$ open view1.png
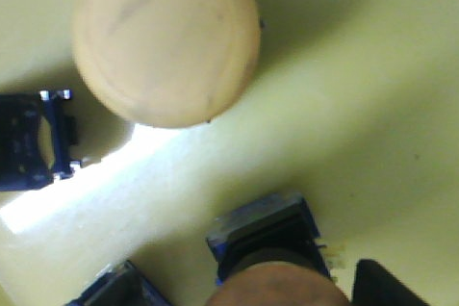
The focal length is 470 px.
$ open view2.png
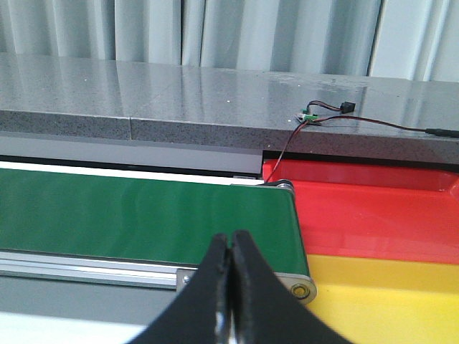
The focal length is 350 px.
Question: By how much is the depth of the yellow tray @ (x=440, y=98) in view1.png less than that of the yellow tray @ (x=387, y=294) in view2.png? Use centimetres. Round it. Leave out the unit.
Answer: 20

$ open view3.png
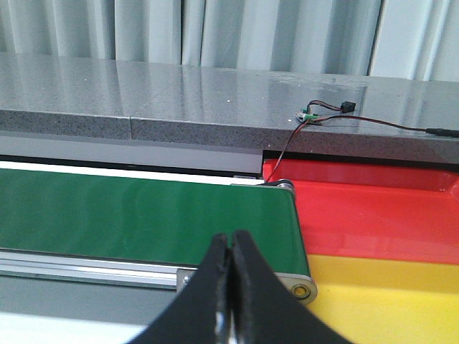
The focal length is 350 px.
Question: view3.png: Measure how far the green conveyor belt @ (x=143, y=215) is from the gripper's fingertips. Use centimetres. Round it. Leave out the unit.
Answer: 26

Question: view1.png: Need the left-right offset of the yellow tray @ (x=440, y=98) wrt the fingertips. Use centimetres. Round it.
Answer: right 7

